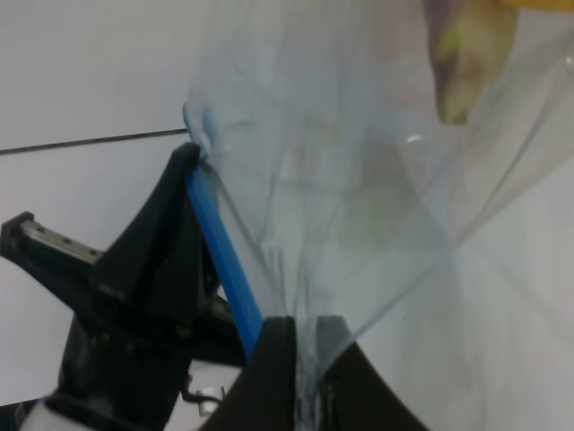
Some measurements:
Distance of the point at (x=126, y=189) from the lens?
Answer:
The camera is 68.5 centimeters from the point at (x=126, y=189).
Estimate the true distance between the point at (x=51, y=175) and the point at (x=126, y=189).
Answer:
Straight line: 8.7 centimeters.
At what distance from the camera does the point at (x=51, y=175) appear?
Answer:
66.5 centimeters from the camera.
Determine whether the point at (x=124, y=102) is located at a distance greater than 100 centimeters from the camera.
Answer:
Nope.
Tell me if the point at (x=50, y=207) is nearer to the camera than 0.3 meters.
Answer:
Nope.
